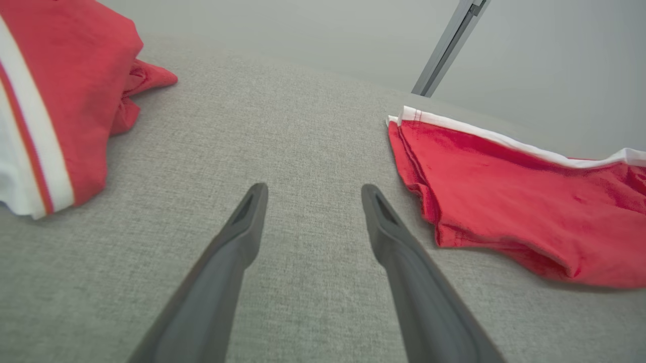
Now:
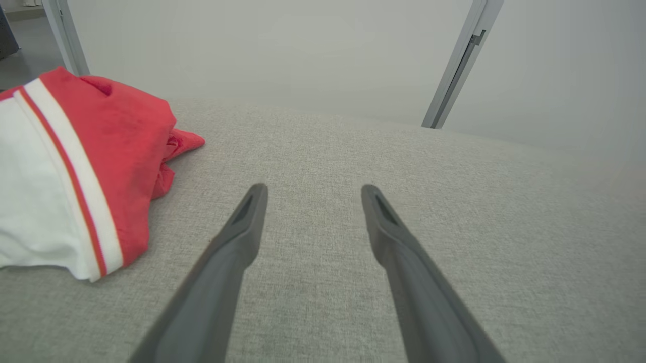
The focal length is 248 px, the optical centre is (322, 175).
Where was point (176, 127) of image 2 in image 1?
[144, 59]
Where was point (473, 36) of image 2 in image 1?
[473, 5]
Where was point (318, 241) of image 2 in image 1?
[302, 192]
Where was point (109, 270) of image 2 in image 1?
[56, 207]
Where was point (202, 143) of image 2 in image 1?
[174, 80]
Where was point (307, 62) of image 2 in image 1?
[296, 14]
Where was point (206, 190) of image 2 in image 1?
[177, 130]
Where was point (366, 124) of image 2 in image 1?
[357, 82]
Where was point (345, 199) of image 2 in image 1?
[333, 153]
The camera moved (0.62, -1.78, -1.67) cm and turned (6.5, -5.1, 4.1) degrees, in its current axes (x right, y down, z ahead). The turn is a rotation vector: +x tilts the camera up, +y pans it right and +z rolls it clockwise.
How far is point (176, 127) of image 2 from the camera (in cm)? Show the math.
Same point in image 1: (144, 59)
Lens distortion: small
Without the rotation = (144, 59) rotated by (-6.5, 5.1, -4.1) degrees = (176, 108)
Shift in y = 108 - 127 = -19 px
Pixels from centre = 108 - 175 = -67 px
Depth = (focal length · move down - pixels from centre · move ahead) / shift = (248 · (-1.78) - (-67) · (-1.67)) / (-19) = (-441.44 - 111.89) / (-19) = -553.33 / (-19) = 29.1 cm
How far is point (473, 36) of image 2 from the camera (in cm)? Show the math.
Same point in image 1: (473, 5)
Lens distortion: too large to triangulate
Estimated depth ≈ 57.3 cm
